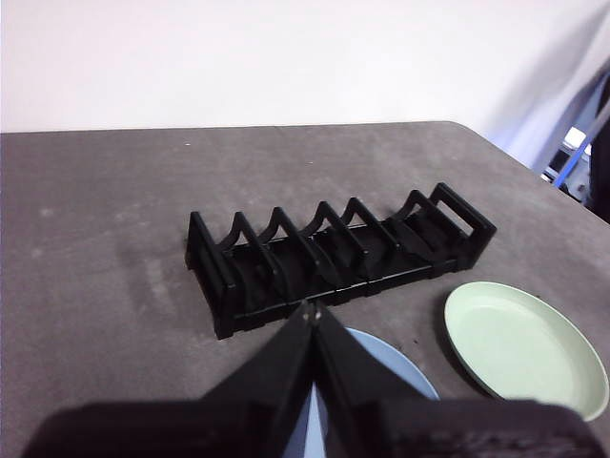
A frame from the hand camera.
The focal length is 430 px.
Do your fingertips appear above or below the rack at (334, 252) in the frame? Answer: The fingertips appear below the rack at (334, 252) in the frame.
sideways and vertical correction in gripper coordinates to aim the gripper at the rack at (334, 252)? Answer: You'd move 1.1 inches to the right and 5.9 inches down.
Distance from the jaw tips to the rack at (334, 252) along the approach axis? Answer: 15.4 inches in the pointing direction.
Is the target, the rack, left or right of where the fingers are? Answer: Right.
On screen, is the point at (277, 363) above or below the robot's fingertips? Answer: In the camera image, the point at (277, 363) is below the robot's fingertips.
